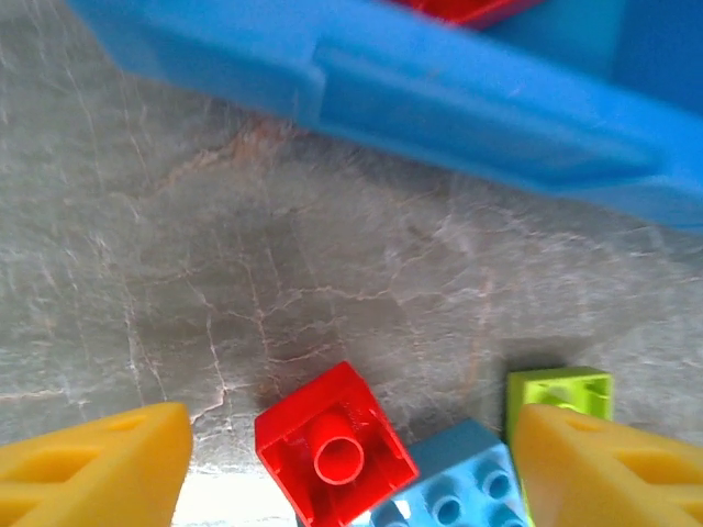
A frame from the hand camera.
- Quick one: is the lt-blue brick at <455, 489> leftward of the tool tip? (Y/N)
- N
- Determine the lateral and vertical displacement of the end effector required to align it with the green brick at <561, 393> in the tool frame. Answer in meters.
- right: 0.068 m, down: 0.027 m
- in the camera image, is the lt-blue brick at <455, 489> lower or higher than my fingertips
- lower
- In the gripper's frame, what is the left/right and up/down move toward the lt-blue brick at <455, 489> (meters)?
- right: 0.030 m, down: 0.039 m
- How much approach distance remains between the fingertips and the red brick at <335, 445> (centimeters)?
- 1.4 cm
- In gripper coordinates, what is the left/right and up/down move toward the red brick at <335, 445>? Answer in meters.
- left: 0.004 m, down: 0.022 m
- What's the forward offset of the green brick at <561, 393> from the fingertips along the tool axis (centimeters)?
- 3.9 cm
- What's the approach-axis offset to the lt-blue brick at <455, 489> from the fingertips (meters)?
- 0.014 m
